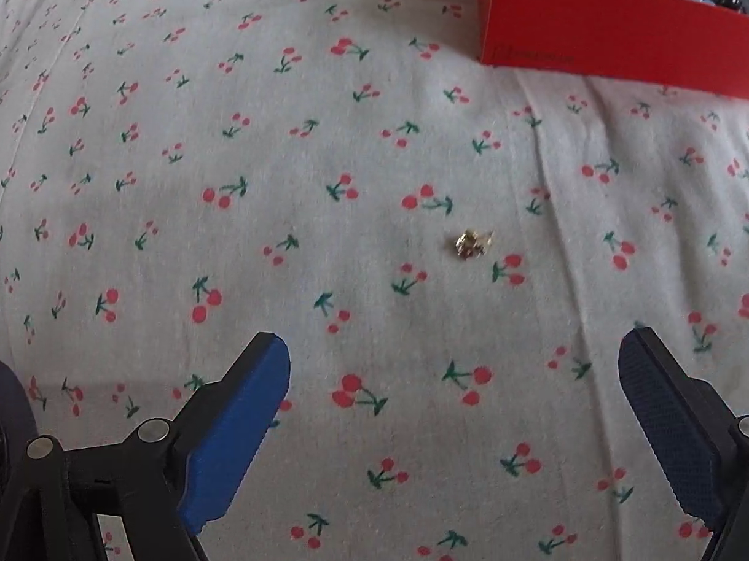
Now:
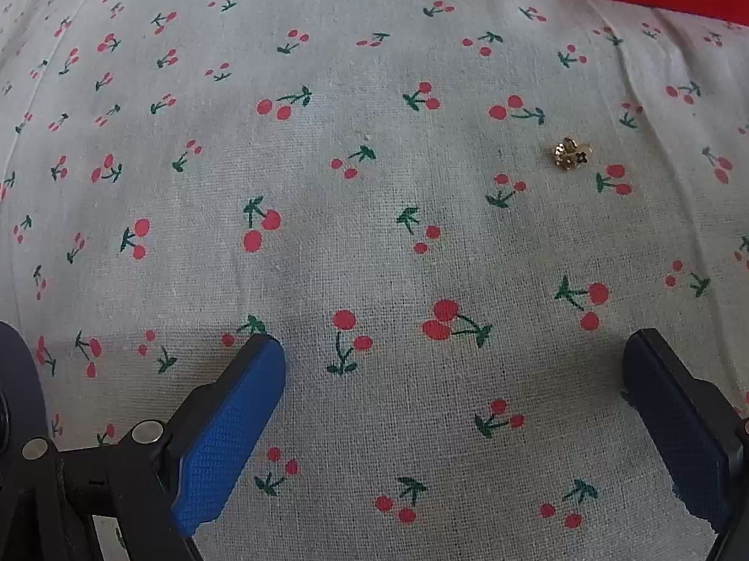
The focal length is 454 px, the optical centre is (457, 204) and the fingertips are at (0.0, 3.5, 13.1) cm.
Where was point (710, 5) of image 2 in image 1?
[646, 71]
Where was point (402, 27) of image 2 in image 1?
[331, 114]
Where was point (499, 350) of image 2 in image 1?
[391, 419]
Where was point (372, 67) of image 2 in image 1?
[300, 160]
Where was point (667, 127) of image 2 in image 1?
[572, 214]
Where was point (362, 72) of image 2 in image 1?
[291, 165]
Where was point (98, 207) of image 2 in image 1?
[75, 271]
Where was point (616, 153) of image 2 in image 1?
[515, 242]
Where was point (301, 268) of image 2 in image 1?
[237, 340]
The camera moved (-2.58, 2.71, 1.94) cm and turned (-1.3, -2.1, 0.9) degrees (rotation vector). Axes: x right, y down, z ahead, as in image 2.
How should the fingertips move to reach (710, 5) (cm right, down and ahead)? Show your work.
Same point in image 1: (646, 71)
Lens distortion: too large to triangulate
Depth by eye ≈ 19.0 cm
Right of the camera ≈ 13.0 cm
Down from the camera ≈ -10.2 cm
From the fingertips = (right, down, depth) - fingertips = (13.0, -10.2, 19.0) - (0.0, 3.5, 13.1) = (13.0, -13.7, 5.9) cm
Would the fingertips close on that exact spot? no
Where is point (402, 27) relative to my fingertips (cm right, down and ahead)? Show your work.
Same point in image 1: (331, 114)
Lens distortion: too large to triangulate
Depth by eye ≈ 16.6 cm
Right of the camera ≈ -2.2 cm
Down from the camera ≈ -6.9 cm
From the fingertips = (right, down, depth) - fingertips = (-2.2, -6.9, 16.6) - (0.0, 3.5, 13.1) = (-2.2, -10.4, 3.5) cm
Would the fingertips close on that exact spot? no
